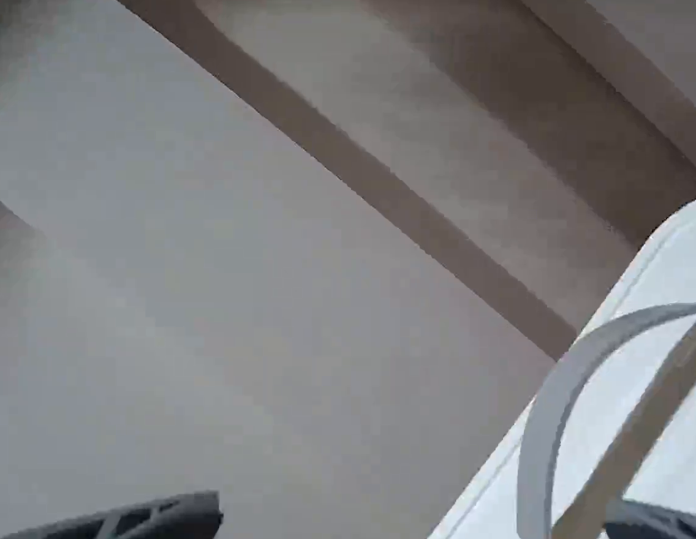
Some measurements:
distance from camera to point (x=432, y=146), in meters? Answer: 1.59 m
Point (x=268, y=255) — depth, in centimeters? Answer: 131 cm
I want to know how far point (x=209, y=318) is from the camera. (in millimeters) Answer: 1281 mm
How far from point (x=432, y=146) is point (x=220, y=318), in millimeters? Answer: 725 mm
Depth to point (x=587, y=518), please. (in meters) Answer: 0.21 m
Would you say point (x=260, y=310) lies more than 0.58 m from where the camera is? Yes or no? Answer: yes
